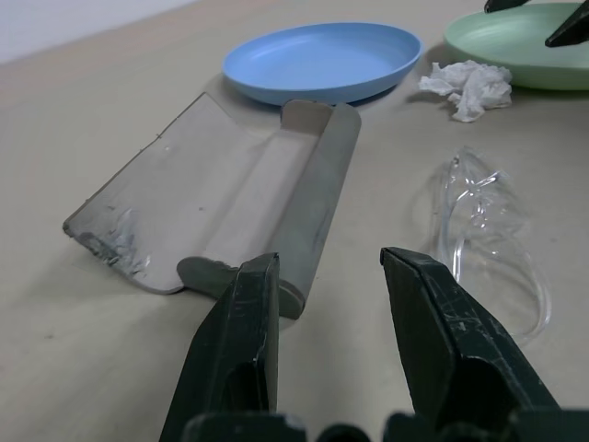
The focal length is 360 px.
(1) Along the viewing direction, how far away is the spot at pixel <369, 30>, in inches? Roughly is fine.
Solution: The distance between the lens and the spot at pixel <369, 30> is 14 in.
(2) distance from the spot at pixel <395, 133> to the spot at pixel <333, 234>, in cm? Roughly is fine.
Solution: A string stretched from the spot at pixel <395, 133> to the spot at pixel <333, 234> would measure 10 cm.
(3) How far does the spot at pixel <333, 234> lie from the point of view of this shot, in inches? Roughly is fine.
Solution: In camera coordinates, the spot at pixel <333, 234> has a depth of 7 in.
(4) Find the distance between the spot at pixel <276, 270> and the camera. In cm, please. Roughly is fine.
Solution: The depth of the spot at pixel <276, 270> is 10 cm.
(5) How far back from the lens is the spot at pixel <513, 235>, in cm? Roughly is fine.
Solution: In camera coordinates, the spot at pixel <513, 235> has a depth of 18 cm.
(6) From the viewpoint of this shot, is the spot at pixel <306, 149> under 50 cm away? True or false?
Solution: true
